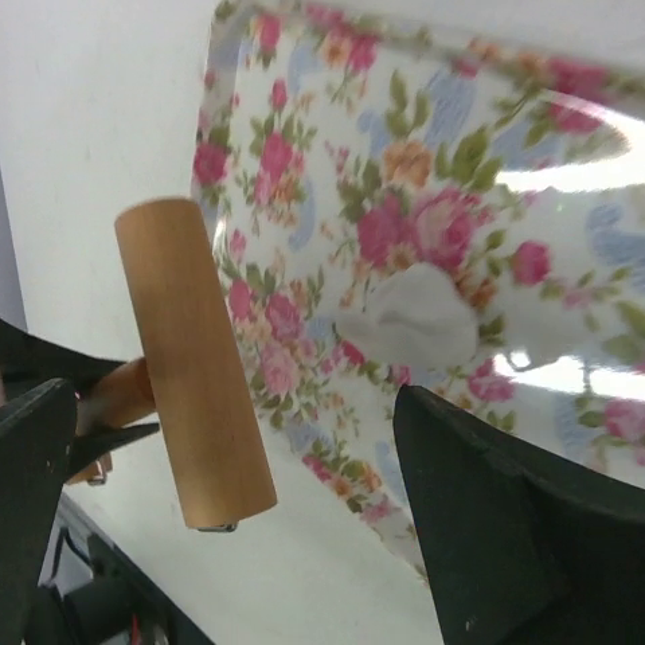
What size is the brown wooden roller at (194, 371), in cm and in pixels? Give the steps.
True span ~ 11.1 cm
Edge pixels: (150, 201), (234, 522)
Span in pixels = sqrt((234 - 150)**2 + (522 - 201)**2) = 332 px
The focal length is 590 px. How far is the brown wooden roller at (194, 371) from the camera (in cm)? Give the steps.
Depth = focal length * true span / span in pixels = 590 * 11.1 / 332 = 19.7 cm
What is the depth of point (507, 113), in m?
0.204
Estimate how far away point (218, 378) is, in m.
0.195
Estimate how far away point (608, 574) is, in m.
0.061
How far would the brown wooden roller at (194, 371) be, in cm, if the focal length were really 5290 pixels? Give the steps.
Depth = focal length * true span / span in pixels = 5290 * 11.1 / 332 = 176.9 cm
